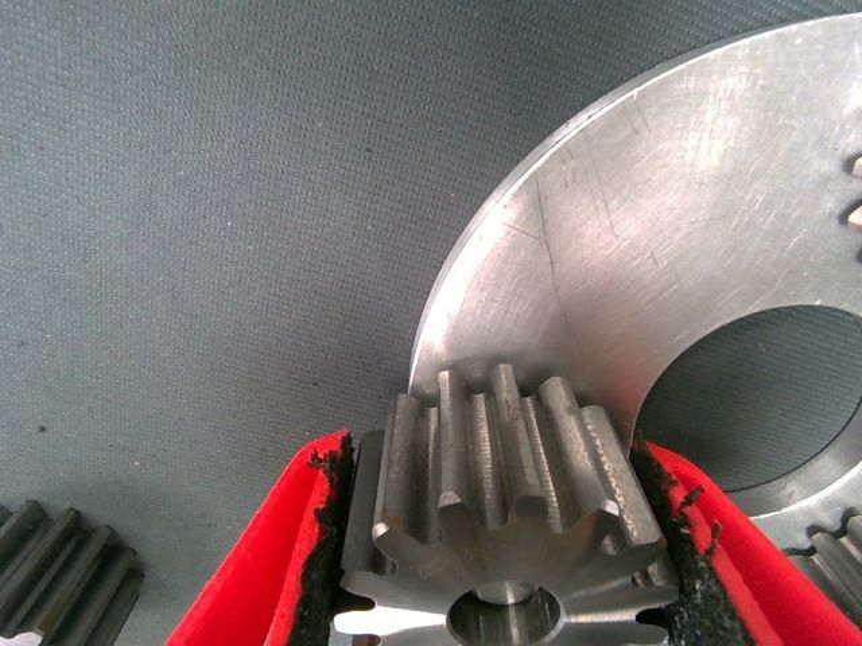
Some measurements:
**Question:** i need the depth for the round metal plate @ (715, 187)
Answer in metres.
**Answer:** Its depth is about 0.079 meters.

